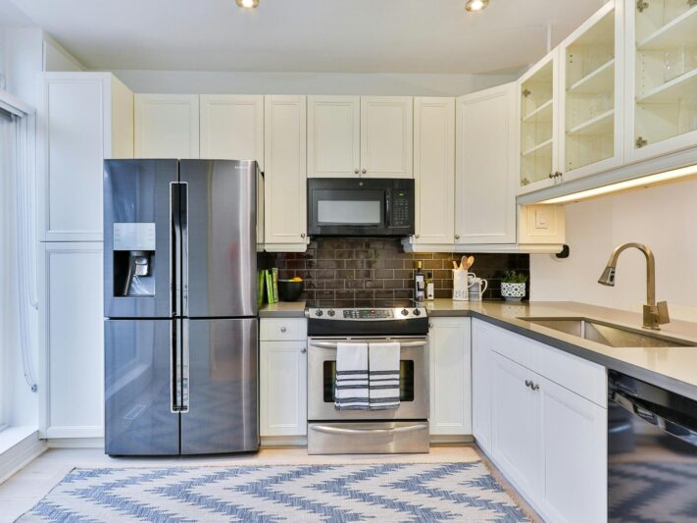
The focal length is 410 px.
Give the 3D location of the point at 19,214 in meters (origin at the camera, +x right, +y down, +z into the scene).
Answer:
(-2.07, -0.30, 2.57)

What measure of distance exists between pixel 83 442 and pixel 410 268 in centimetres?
252

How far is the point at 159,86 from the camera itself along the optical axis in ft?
10.3

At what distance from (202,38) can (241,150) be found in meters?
0.73

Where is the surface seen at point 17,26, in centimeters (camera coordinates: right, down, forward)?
(-204, -145, 252)

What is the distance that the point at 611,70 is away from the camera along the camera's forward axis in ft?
6.17

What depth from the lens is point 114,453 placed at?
2467 millimetres

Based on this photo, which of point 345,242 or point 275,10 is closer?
point 275,10

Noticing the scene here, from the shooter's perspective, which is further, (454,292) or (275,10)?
(454,292)

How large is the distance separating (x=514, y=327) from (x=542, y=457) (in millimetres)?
589

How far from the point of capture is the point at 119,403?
8.03 ft

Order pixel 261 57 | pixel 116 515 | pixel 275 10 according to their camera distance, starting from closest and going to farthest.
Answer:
pixel 116 515, pixel 275 10, pixel 261 57

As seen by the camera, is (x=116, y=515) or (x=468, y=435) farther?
(x=468, y=435)

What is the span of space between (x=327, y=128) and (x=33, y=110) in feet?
6.08

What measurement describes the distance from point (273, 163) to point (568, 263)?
2.26 meters

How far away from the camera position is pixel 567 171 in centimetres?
220

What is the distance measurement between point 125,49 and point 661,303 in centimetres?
348

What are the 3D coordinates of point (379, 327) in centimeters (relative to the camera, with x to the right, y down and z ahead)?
(20, 41, 257)

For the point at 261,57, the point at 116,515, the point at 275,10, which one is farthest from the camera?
the point at 261,57

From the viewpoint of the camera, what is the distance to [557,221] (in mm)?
2758

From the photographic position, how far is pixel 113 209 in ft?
7.94

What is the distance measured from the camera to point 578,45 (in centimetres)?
218

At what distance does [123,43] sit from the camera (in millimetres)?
2722
